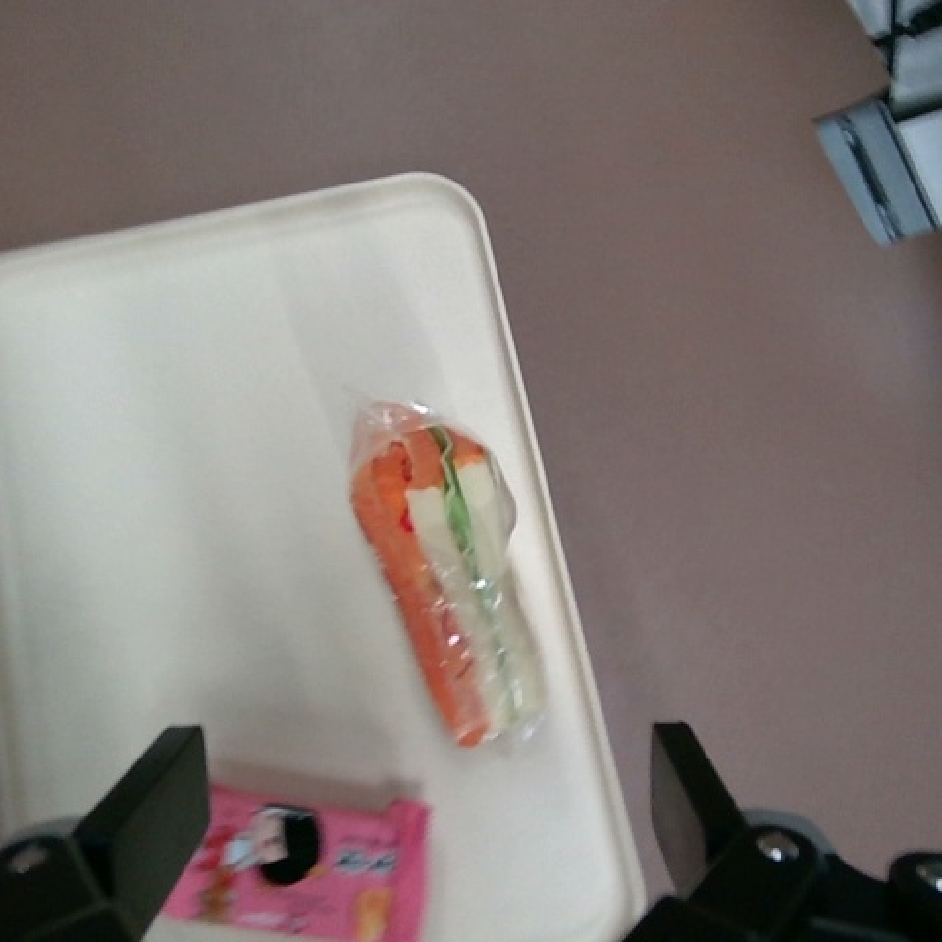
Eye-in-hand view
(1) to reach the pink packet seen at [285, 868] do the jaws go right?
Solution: no
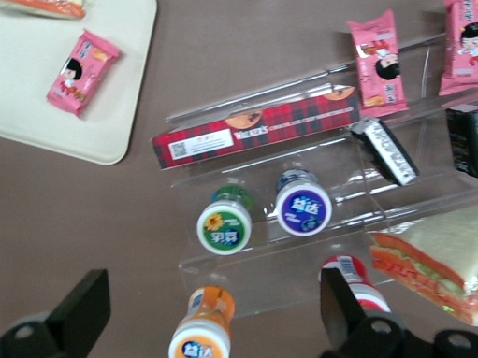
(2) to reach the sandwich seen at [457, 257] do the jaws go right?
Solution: yes
